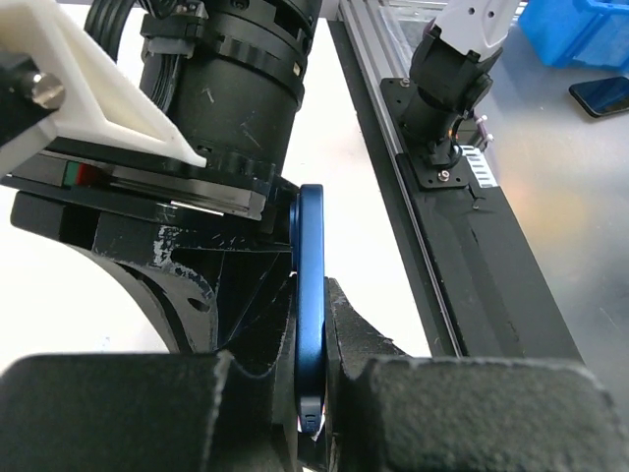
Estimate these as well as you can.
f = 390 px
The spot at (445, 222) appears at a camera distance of 0.47 m.
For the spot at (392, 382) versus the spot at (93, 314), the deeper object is the spot at (93, 314).
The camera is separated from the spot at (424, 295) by 0.42 m.
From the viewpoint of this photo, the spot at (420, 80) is 0.44 m away.
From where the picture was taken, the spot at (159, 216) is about 0.10 m away.
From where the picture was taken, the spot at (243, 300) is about 0.16 m away.
